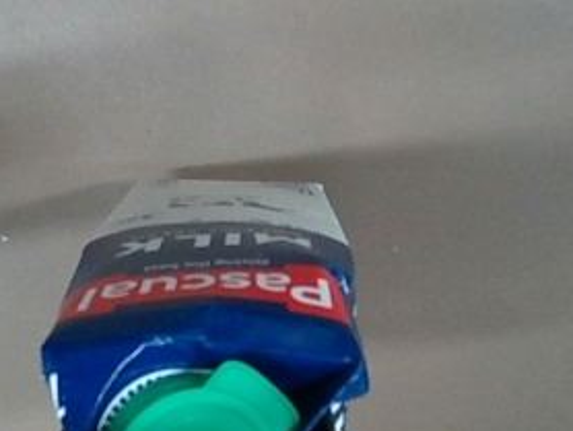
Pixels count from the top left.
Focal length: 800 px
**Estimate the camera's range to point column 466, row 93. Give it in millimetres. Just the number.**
338

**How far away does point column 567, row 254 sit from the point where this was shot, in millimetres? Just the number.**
354

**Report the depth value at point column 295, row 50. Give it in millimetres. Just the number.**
332

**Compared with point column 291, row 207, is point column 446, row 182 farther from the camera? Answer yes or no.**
yes

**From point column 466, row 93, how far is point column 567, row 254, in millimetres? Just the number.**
84

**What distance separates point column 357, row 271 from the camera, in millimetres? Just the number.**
353

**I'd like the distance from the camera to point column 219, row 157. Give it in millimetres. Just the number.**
341

